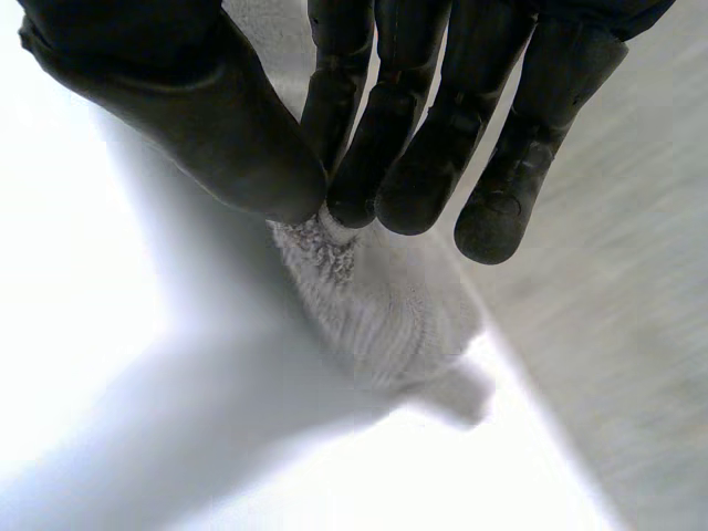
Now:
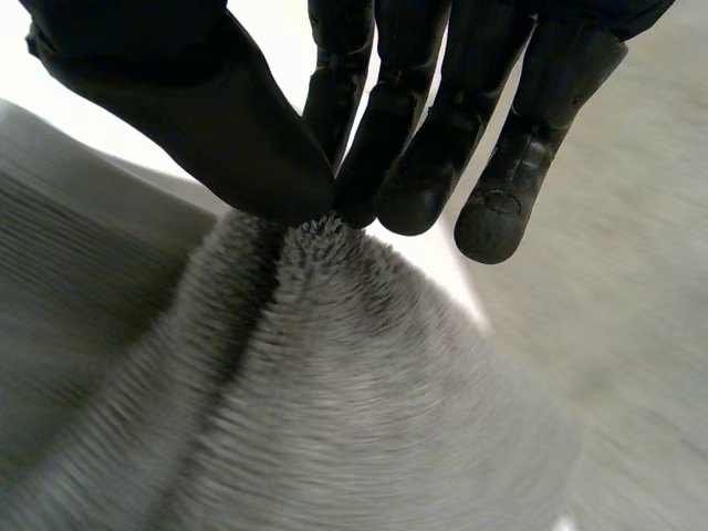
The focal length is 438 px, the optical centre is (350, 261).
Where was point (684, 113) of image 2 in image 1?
out of view
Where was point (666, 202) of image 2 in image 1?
out of view
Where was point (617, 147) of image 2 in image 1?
out of view
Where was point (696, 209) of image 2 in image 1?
out of view
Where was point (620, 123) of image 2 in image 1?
out of view
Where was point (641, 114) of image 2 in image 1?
out of view
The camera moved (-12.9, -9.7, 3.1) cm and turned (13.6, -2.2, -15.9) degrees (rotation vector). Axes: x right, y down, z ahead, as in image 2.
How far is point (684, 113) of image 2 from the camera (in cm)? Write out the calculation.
Match in image 1: out of view, so can't triangulate
Estimated depth ≈ 60.8 cm
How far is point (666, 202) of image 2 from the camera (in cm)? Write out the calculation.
Match in image 1: out of view, so can't triangulate
Estimated depth ≈ 58.8 cm
